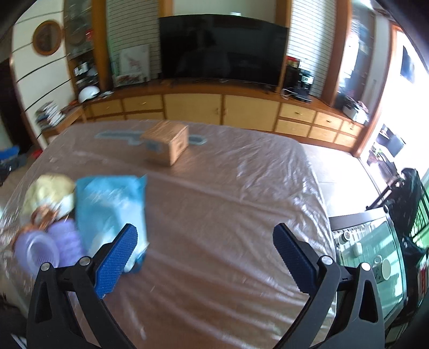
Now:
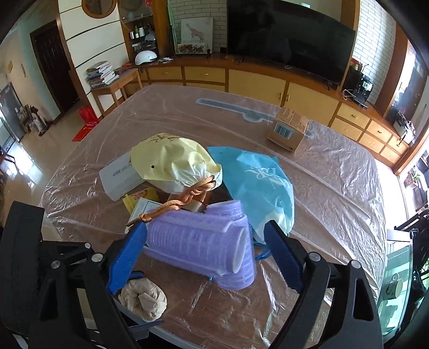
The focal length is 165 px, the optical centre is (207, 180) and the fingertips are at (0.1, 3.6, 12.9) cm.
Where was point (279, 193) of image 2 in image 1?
[110, 214]
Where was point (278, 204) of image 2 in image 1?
[108, 226]
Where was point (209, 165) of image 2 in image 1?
[57, 195]
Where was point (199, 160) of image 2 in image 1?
[46, 192]
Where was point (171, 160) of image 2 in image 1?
[33, 195]
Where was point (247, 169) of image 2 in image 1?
[88, 195]
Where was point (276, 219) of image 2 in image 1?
[100, 241]
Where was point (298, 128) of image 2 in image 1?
[164, 138]
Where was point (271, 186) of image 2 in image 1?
[102, 209]
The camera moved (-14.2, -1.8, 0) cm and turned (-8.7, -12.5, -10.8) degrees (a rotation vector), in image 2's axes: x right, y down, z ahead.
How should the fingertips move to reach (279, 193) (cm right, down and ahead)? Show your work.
Match in image 1: (110, 214)
Lens distortion: too large to triangulate
Depth by eye ≈ 16.1 cm
Right of the camera ≈ 7.5 cm
Down from the camera ≈ 1.3 cm
From the fingertips = (right, down, depth) - fingertips = (7.5, 1.3, 16.1) - (0.1, 3.6, 12.9) = (7.4, -2.3, 3.2) cm
If I closed now, would that point be between the fingertips? no
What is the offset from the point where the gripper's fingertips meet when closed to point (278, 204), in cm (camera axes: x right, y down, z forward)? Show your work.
Match in image 1: (108, 226)
Lens distortion: too large to triangulate
Depth by eye ≈ 15.6 cm
Right of the camera ≈ 7.3 cm
Down from the camera ≈ 2.4 cm
From the fingertips = (right, down, depth) - fingertips = (7.3, 2.4, 15.6) - (0.1, 3.6, 12.9) = (7.2, -1.2, 2.7) cm
If I closed now, would that point be between the fingertips? no
